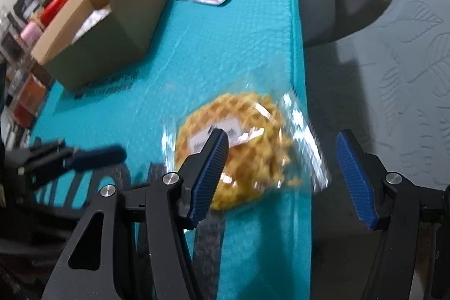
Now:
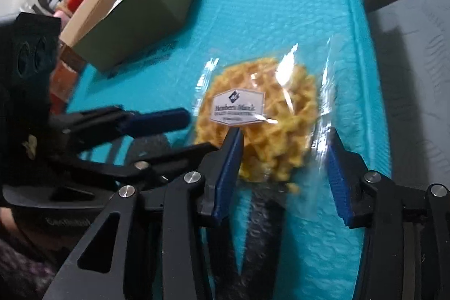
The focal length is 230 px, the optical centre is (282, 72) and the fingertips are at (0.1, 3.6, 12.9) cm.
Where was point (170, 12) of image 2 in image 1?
[133, 42]
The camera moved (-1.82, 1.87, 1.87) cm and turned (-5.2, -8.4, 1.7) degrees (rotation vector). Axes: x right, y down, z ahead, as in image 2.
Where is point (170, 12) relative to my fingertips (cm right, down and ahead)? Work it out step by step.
In image 1: (133, 42)
Lens distortion: too large to triangulate
Depth by eye ≈ 26.8 cm
Right of the camera ≈ -14.7 cm
Down from the camera ≈ -7.8 cm
Offset = (right, down, depth) - fingertips = (-14.7, -7.8, 26.8) - (0.1, 3.6, 12.9) = (-14.8, -11.4, 13.9) cm
Would closing now pinch that exact spot? no
